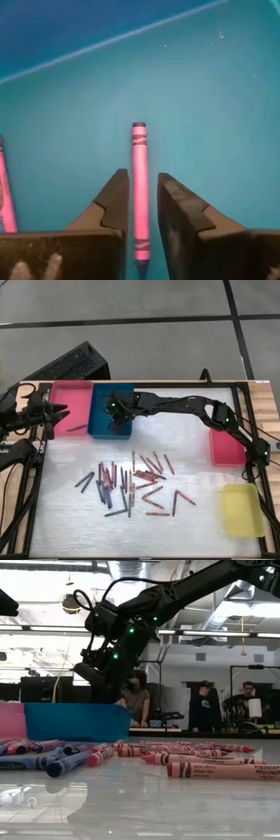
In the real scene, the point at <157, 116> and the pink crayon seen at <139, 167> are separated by 4cm, point to point.
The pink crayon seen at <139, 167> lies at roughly 16cm from the camera.
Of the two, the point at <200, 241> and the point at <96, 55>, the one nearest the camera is the point at <200, 241>.
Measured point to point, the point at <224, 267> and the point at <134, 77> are 15cm apart.
